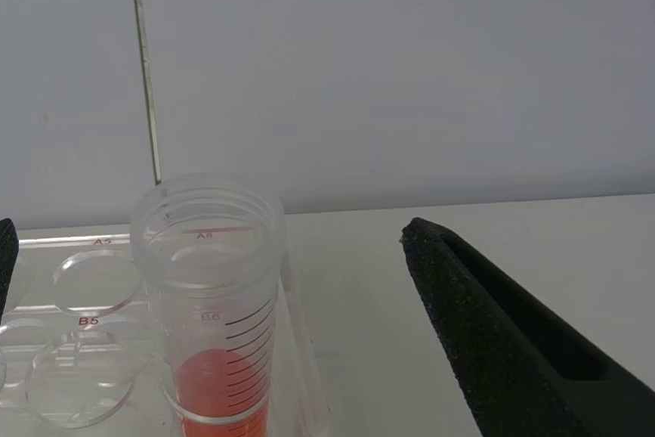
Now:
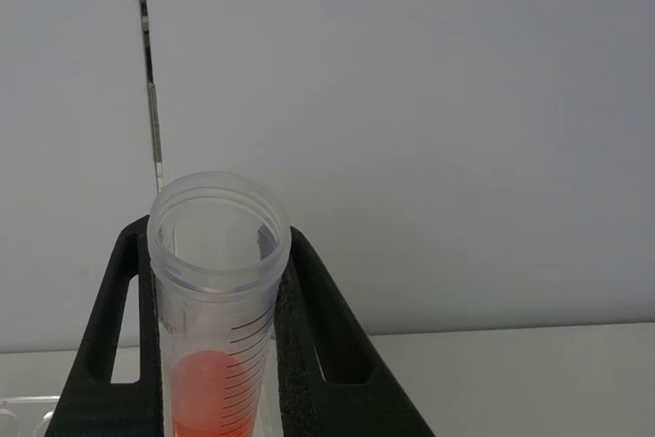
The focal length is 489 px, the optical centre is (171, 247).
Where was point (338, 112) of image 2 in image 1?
out of view
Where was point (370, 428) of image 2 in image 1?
on the gripper
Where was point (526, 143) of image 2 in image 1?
out of view
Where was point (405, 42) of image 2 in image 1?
out of view
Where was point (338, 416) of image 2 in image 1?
on the gripper
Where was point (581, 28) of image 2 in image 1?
out of view
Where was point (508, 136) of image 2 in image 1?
out of view
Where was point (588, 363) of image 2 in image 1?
out of view
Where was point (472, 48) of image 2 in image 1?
out of view
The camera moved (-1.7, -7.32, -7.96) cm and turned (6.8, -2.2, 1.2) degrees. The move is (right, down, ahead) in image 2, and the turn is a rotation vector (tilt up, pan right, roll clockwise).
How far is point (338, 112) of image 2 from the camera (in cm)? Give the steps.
In image 1: out of view, so can't triangulate
Depth by eye ≈ 28.0 cm
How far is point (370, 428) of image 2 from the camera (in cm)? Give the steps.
In image 1: it moves with the camera, so can't triangulate
Depth by eye ≈ 6.9 cm
